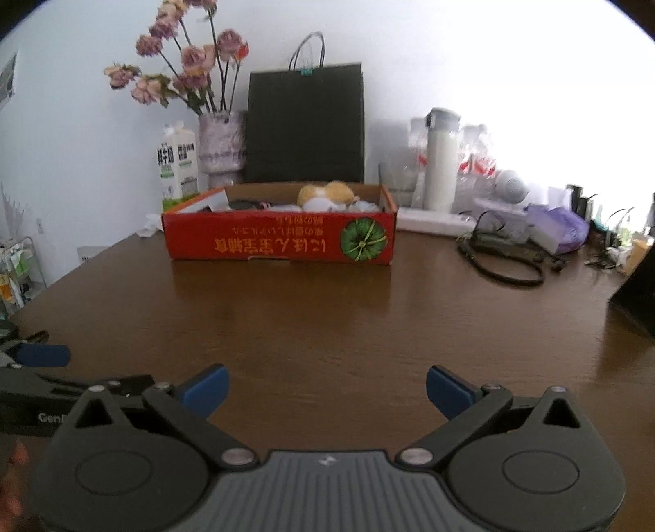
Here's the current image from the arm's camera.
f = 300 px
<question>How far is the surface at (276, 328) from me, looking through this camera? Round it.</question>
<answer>0.27 meters.</answer>
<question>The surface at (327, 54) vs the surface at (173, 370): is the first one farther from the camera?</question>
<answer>Yep.</answer>
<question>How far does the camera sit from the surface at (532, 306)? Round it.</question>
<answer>0.30 meters.</answer>
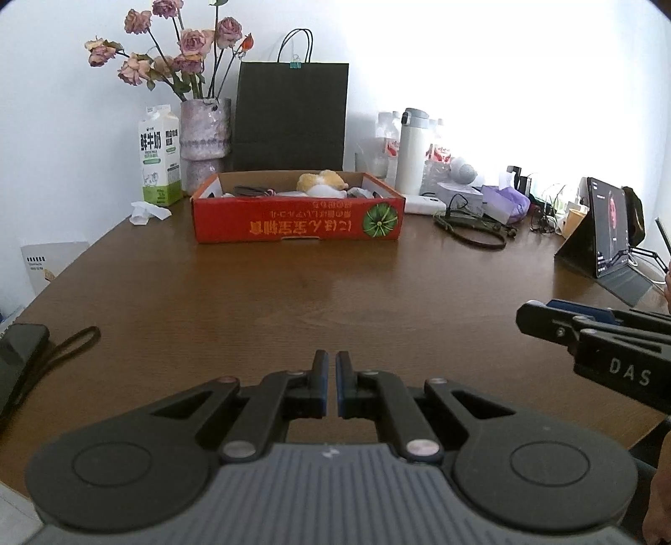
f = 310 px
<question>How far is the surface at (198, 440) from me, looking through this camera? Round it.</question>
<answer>0.06 meters.</answer>
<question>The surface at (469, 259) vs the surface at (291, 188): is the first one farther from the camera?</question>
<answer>Nope.</answer>
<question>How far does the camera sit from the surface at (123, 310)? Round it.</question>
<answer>0.29 meters.</answer>
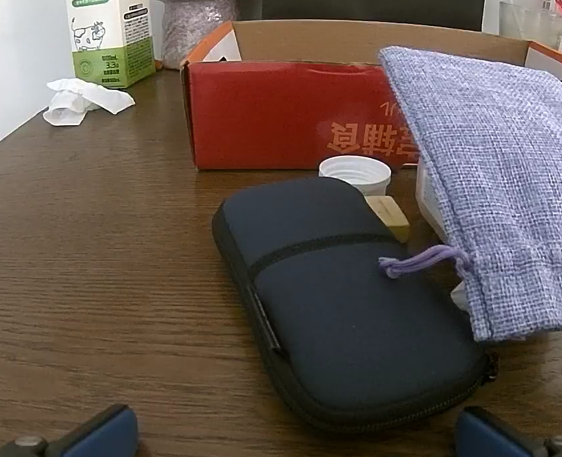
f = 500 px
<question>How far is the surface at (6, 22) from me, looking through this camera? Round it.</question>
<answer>0.67 meters.</answer>
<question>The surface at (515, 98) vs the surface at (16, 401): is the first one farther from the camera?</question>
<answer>Yep.</answer>
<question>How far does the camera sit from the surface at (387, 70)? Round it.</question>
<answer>0.20 meters.</answer>
